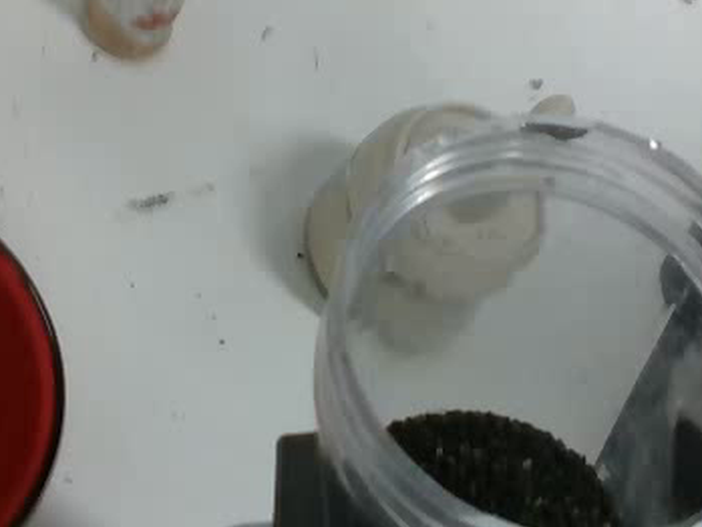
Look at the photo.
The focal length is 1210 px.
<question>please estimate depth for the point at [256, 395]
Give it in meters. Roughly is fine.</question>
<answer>0.48</answer>
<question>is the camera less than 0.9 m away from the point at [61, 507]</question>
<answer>yes</answer>
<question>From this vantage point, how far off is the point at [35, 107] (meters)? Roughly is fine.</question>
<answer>0.49</answer>
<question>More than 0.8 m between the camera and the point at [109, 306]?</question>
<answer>no</answer>
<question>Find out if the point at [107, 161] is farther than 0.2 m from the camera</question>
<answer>yes</answer>
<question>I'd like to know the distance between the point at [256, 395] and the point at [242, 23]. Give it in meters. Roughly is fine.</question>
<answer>0.18</answer>
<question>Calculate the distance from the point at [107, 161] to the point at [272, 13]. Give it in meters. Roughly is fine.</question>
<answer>0.12</answer>
